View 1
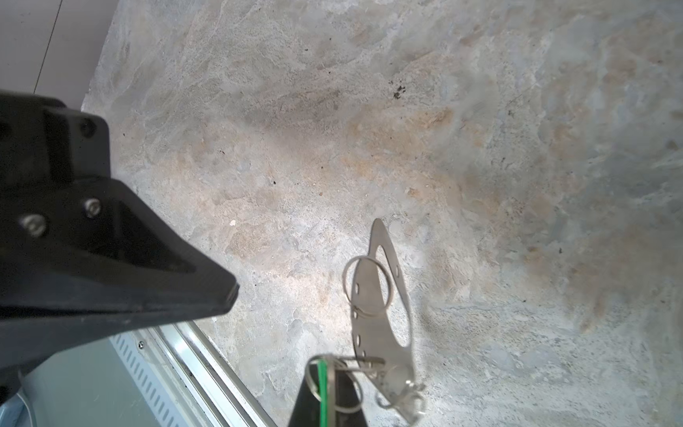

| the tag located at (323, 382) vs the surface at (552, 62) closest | tag located at (323, 382) |
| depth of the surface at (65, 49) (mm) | 445 |
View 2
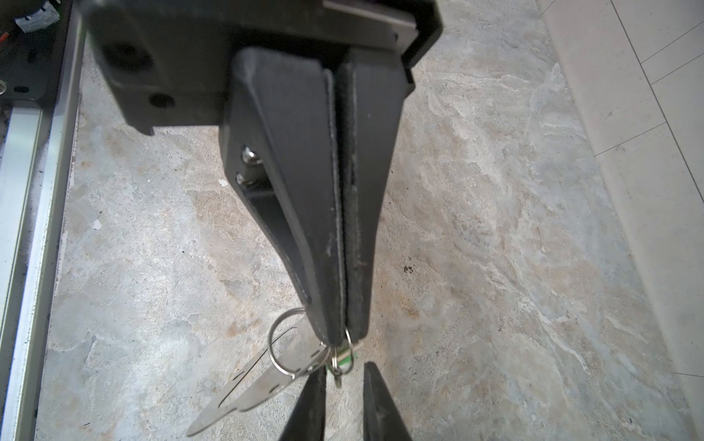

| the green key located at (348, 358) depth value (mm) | 89 |
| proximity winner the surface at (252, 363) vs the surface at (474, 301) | surface at (252, 363) |
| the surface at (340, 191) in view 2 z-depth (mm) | 71 |
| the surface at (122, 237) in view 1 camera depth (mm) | 106 |
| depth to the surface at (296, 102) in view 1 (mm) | 288 |
